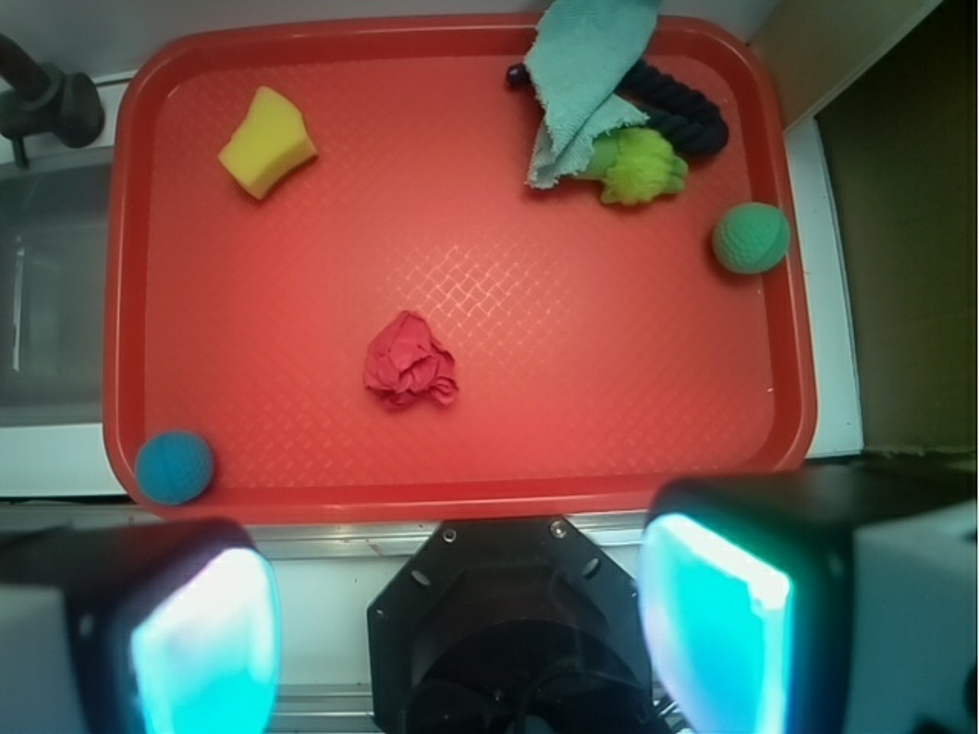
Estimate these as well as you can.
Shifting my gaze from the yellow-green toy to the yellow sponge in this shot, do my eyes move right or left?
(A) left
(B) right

A

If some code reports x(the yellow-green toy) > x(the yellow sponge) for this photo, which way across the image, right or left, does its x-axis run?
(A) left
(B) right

B

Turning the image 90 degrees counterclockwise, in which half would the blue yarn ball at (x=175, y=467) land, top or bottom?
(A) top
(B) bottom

B

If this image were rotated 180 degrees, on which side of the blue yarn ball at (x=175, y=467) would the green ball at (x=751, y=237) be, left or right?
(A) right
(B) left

B

